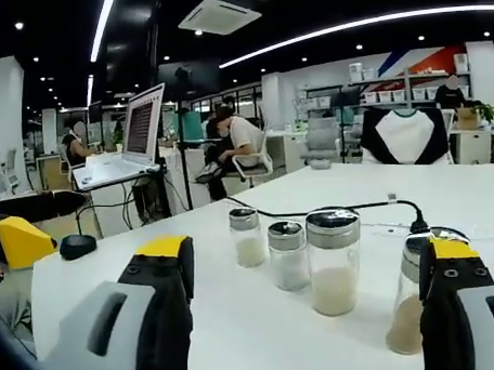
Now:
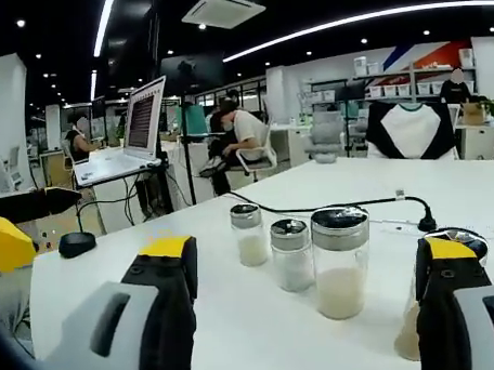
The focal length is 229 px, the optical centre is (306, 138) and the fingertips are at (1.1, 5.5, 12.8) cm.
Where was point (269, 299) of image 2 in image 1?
[265, 298]
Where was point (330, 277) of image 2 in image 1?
[324, 276]
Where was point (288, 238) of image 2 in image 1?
[284, 239]
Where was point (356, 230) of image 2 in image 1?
[347, 230]
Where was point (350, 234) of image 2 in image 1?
[341, 233]
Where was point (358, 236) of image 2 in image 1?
[348, 235]
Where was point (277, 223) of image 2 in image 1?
[274, 225]
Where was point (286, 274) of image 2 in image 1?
[282, 274]
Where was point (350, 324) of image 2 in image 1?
[343, 320]
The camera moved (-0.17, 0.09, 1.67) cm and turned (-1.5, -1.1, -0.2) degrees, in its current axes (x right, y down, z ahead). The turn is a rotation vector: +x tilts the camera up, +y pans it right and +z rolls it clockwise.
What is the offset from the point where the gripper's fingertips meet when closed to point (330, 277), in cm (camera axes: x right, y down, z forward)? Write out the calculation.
Match in image 1: (324, 276)
Lens distortion: too large to triangulate
Depth by eye: about 17.8 cm
Right of the camera: about 2.2 cm
Down from the camera: about 12.6 cm
From the fingertips = (right, down, depth) - fingertips = (2.2, 12.6, 17.8) - (1.1, 5.5, 12.8) = (1.1, 7.1, 5.0) cm
If I closed now, would that point be between the fingertips? no
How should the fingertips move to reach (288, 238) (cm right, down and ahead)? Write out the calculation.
Match in image 1: (284, 239)
Lens distortion: small
With the camera's turn undone = (284, 239) rotated by (1.5, 1.1, 0.2) degrees = (288, 232)
Parallax in y = 232 - 238 = -6 px, too small to triangulate
Depth by eye: about 22.7 cm
Right of the camera: about -1.9 cm
Down from the camera: about 10.7 cm
From the fingertips = (right, down, depth) - fingertips = (-1.9, 10.7, 22.7) - (1.1, 5.5, 12.8) = (-3.0, 5.2, 9.9) cm
If I closed now, would that point be between the fingertips? no
